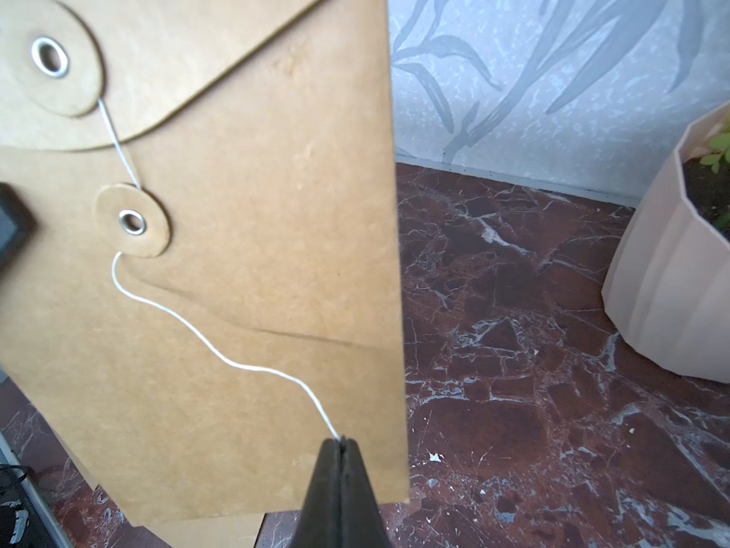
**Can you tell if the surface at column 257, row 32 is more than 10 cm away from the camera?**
nope

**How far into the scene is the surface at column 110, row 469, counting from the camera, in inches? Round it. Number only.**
6

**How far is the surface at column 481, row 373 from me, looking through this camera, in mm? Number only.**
386

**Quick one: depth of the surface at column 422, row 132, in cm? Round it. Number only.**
57

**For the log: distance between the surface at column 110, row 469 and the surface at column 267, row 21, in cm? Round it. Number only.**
21

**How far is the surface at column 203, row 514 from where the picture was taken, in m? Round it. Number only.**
0.17

